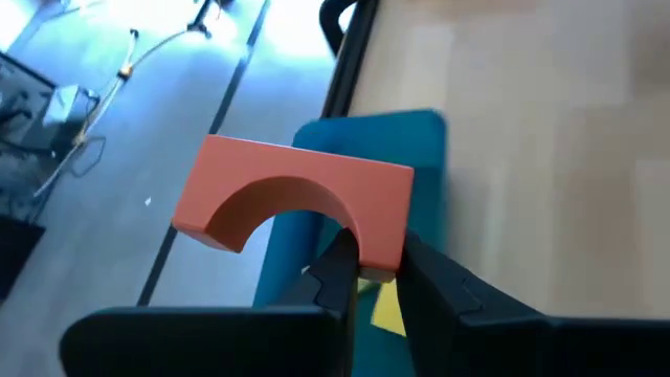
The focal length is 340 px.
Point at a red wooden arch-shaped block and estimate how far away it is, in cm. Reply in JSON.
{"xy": [254, 179], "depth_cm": 9.0}
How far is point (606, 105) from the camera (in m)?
0.261
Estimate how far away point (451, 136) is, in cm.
30.2
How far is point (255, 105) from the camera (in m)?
1.848
